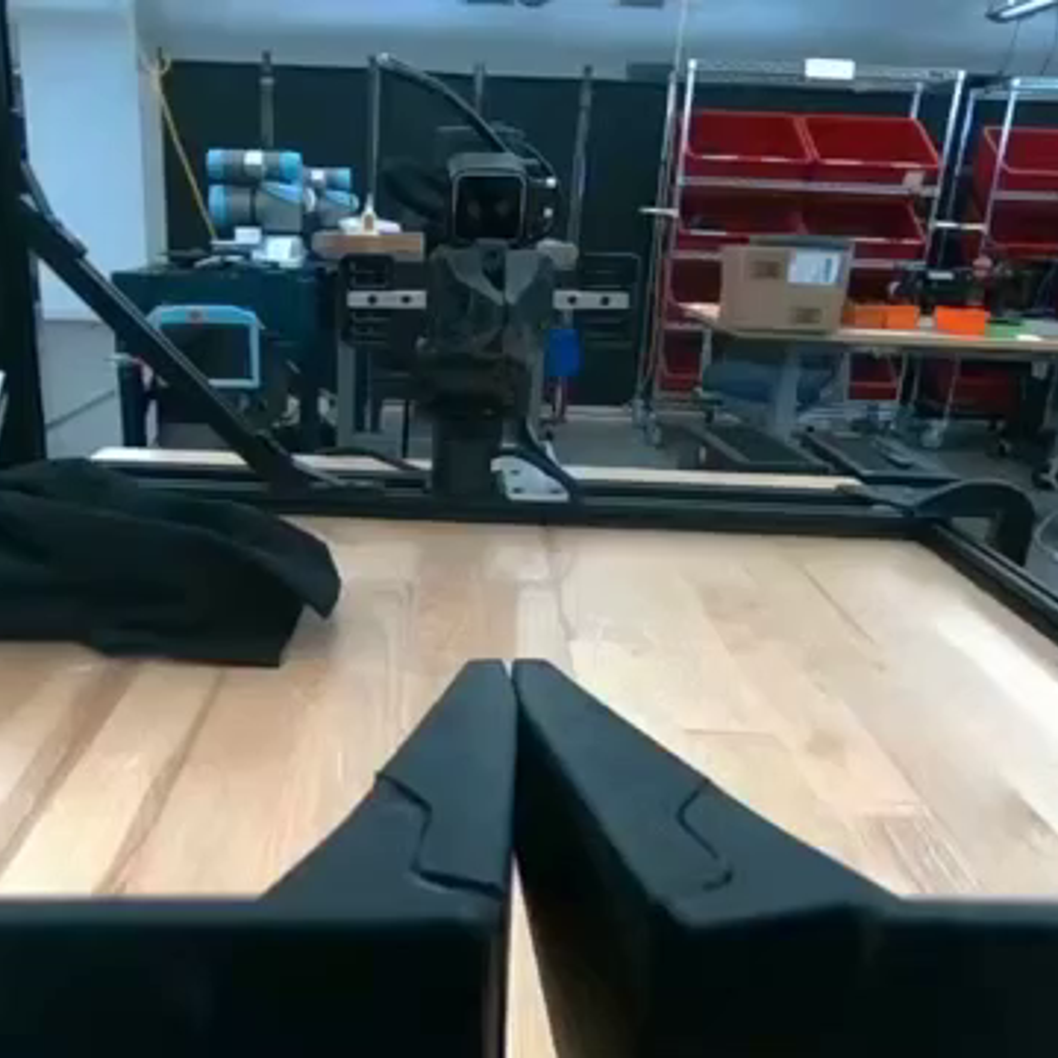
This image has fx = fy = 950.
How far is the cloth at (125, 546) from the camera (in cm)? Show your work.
Actual size ≈ 10.1 cm
Opposite edges: (114, 654), (132, 479)
Size in pixels = √((132 − 114)² + (654 − 479)²) = 176 px
Depth = focal length × actual size ÷ size in pixels = 950 × 10.1 ÷ 176 = 54.5 cm
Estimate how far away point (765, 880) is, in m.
0.060
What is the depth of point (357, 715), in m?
0.463
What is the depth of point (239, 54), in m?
4.035
